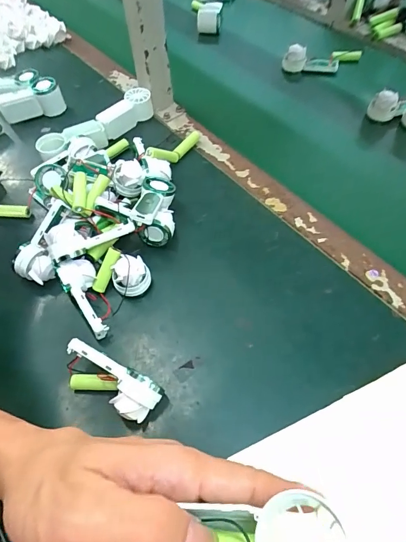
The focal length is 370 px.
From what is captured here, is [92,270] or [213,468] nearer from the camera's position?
[213,468]

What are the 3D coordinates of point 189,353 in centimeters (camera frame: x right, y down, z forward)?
(-1.4, 8.3, 37.5)

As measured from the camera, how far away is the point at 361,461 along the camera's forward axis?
31.5 centimetres

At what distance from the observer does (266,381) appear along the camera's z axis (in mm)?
359

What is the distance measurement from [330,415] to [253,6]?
2.769 feet

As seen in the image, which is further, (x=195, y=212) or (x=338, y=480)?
(x=195, y=212)

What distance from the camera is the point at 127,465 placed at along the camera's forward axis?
181 mm

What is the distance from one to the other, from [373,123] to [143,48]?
1.215ft

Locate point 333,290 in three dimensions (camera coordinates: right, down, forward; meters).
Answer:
(0.142, 0.022, 0.406)

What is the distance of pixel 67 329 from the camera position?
1.358ft

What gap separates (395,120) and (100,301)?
1.676ft

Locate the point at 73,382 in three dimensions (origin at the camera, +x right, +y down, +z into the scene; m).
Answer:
(-0.124, 0.106, 0.356)

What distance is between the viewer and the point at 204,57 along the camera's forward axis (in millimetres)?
787

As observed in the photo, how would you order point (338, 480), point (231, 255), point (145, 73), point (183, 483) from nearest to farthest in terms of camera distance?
point (183, 483) → point (338, 480) → point (231, 255) → point (145, 73)

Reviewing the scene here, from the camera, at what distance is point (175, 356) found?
0.374 metres

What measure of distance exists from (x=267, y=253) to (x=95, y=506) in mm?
326

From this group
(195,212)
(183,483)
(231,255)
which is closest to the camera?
(183,483)

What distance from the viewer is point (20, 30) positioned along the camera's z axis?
79.0 cm

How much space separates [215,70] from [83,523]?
823 millimetres

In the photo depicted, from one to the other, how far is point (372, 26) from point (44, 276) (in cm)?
71.5

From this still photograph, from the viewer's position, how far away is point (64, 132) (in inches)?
21.44

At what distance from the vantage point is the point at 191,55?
0.796 m

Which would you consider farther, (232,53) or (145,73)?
(232,53)
